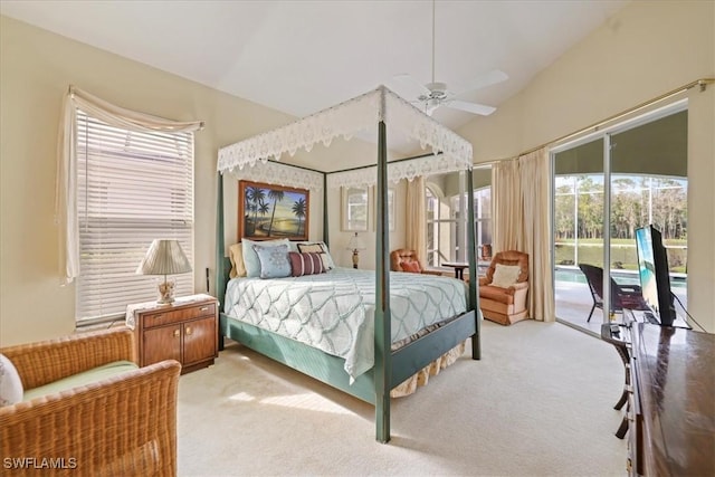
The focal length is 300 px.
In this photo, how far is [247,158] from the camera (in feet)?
10.2

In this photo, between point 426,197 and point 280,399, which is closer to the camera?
point 280,399

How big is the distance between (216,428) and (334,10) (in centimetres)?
357

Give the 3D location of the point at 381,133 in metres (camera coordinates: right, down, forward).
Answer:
(0.17, -0.72, 2.08)

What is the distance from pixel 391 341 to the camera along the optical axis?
214 centimetres

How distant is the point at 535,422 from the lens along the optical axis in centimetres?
210

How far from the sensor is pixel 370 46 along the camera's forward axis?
3354 millimetres

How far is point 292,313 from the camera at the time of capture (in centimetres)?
261

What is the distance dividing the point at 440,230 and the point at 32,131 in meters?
6.17

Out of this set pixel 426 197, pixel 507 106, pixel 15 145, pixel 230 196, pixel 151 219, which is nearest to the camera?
pixel 15 145

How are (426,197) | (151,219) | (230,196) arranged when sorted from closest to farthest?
(151,219) < (230,196) < (426,197)

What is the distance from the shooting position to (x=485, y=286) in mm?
4926

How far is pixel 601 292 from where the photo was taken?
3.96 metres

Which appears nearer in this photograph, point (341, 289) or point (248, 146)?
point (341, 289)

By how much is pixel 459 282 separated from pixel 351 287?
1216mm

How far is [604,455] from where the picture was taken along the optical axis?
1.78 metres

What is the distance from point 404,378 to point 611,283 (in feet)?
11.1

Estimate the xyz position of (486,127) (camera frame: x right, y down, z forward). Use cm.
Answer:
(234, -200, 547)

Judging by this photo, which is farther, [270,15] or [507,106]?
[507,106]

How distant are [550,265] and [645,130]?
202 cm

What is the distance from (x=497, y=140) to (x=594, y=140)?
1578mm

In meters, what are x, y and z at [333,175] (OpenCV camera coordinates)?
(-0.38, -0.99, 4.80)

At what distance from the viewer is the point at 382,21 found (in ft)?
9.97
